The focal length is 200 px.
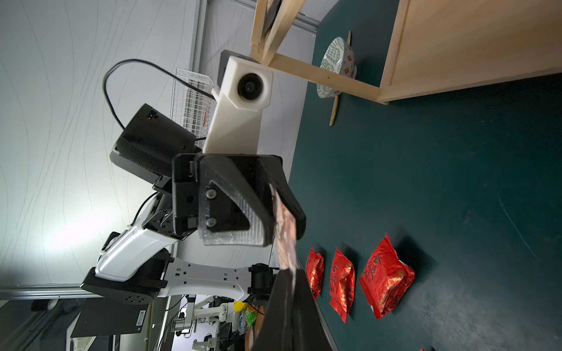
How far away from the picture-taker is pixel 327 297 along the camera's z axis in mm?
396

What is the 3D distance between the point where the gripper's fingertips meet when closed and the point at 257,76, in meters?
0.14

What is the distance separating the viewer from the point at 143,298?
385 mm

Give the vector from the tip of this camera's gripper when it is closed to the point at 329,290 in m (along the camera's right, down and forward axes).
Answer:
(0.086, 0.173, 0.297)

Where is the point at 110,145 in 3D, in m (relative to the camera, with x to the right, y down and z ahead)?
(-0.577, -0.076, 0.643)

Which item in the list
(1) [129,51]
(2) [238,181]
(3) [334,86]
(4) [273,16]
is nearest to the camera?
(2) [238,181]

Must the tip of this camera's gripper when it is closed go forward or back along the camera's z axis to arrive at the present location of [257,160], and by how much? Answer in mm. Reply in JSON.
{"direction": "forward", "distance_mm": 71}

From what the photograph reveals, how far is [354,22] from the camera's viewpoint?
1.565 ft

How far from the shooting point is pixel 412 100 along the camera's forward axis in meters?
0.28

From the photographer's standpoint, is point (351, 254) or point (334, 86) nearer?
point (334, 86)

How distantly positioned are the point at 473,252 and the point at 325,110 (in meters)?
0.43

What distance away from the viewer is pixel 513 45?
172mm

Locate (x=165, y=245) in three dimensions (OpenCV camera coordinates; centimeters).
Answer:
(-20.0, 11.5, 32.5)

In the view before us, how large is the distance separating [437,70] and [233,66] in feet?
0.79

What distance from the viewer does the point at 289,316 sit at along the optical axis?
0.07 meters

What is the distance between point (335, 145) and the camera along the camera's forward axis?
0.46 m

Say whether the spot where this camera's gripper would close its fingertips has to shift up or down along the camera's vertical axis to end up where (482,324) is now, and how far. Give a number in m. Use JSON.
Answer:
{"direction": "down", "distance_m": 0.078}

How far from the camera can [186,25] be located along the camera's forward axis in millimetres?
629

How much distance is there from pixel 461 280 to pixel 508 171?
0.348 feet

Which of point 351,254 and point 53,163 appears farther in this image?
point 53,163

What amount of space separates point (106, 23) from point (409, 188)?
2.880ft

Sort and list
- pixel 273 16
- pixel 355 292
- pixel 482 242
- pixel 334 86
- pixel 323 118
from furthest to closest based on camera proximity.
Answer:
pixel 323 118
pixel 355 292
pixel 334 86
pixel 273 16
pixel 482 242

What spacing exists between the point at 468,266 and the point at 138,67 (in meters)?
0.87

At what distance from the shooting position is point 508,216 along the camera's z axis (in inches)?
6.75

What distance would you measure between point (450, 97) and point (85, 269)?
3.634 feet

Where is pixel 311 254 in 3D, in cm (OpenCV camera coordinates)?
(5.9, 18.8, 47.2)

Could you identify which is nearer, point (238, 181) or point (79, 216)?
point (238, 181)
